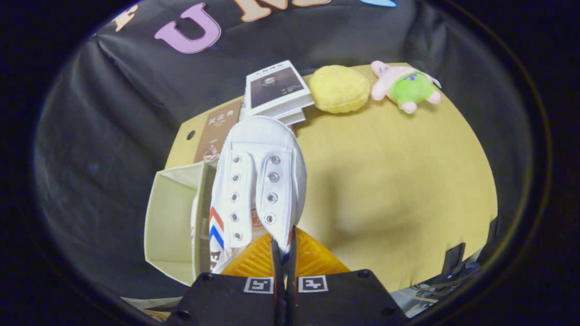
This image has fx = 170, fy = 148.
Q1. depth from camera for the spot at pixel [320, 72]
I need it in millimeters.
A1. about 421 mm

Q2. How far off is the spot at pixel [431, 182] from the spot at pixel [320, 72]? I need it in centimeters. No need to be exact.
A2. about 44 cm

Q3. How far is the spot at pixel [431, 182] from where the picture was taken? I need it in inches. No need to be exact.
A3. about 11 in

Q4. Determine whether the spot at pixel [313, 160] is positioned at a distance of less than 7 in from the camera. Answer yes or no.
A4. no

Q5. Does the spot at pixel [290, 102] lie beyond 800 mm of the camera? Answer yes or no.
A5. no

